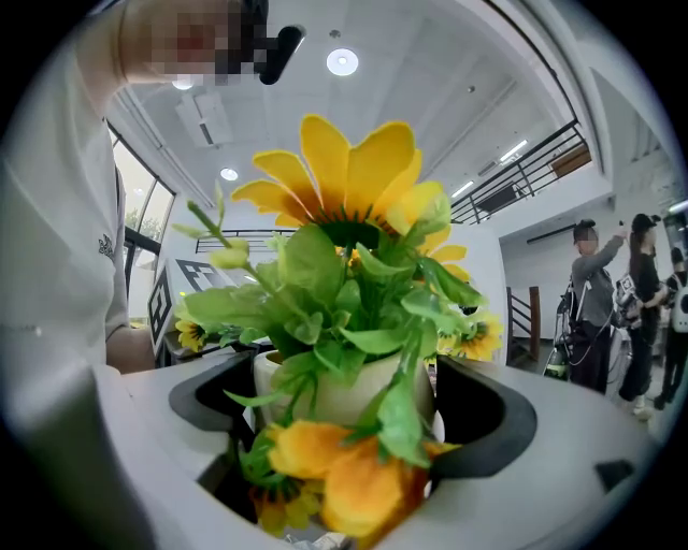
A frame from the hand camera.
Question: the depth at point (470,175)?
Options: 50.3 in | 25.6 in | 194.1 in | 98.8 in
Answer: 194.1 in

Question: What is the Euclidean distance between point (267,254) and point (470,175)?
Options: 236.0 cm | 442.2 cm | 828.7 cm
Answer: 828.7 cm

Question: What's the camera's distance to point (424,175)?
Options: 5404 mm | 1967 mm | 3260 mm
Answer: 5404 mm

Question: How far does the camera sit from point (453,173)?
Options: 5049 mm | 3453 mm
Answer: 5049 mm

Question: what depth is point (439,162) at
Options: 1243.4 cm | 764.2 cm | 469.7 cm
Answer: 469.7 cm

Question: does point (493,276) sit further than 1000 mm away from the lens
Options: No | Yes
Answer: Yes

